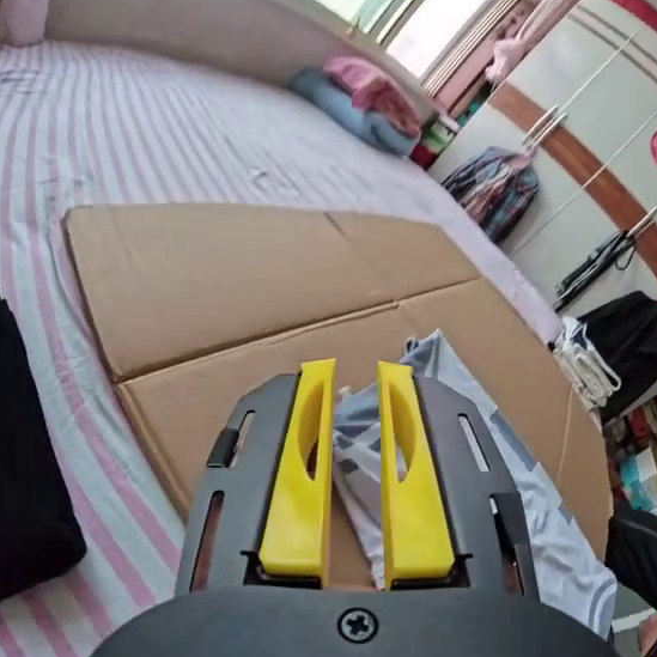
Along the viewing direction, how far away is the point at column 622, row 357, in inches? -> Depth: 68.5 in.
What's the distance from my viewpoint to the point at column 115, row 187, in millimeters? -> Close to 443 mm.
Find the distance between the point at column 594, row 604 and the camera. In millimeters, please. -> Maybe 361 mm.
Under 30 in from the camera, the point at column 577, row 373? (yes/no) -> no
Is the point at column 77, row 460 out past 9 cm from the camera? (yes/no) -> yes
